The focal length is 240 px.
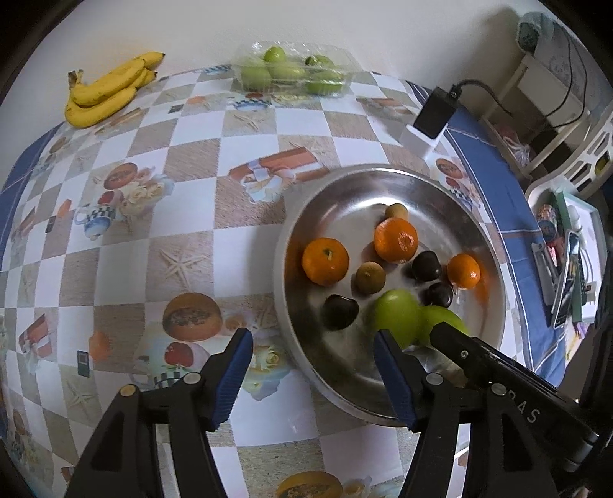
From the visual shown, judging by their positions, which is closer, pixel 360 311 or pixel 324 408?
pixel 324 408

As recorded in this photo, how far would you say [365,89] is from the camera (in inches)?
12.38

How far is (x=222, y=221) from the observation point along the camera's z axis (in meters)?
0.195

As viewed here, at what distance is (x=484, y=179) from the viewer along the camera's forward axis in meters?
0.290

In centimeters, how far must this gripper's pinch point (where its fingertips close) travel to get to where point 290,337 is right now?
1.9

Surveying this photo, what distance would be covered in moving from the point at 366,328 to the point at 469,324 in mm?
119

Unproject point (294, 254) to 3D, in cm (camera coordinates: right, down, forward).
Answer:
(-1.2, -1.1, 17.2)

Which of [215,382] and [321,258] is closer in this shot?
[215,382]

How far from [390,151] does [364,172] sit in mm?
103

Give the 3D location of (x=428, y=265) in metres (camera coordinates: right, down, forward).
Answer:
(0.104, -0.004, 0.189)

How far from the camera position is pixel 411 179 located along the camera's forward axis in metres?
0.211

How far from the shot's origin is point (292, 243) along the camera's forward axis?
168 mm

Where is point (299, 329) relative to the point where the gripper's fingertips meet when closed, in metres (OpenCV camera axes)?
(-0.008, 0.005, 0.024)

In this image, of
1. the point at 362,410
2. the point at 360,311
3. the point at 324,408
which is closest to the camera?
the point at 362,410

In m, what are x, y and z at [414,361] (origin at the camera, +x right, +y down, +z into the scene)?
(0.043, 0.038, 0.085)

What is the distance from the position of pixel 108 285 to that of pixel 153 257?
5.7 cm

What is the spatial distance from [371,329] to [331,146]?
0.660 ft

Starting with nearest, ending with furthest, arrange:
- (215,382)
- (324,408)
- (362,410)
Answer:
(215,382)
(362,410)
(324,408)

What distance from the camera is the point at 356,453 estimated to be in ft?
0.479

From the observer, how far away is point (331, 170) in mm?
232

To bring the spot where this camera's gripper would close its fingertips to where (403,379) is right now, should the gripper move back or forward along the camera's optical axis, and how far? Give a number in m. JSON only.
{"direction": "back", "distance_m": 0.055}

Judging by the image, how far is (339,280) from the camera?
0.176 meters

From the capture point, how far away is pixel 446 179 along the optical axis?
0.265 metres

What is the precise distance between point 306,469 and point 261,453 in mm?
38

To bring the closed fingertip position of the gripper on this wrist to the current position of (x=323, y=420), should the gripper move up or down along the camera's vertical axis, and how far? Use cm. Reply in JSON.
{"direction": "down", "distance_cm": 8.1}

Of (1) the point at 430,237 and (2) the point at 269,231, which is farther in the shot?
(1) the point at 430,237

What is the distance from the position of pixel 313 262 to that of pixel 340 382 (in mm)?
88
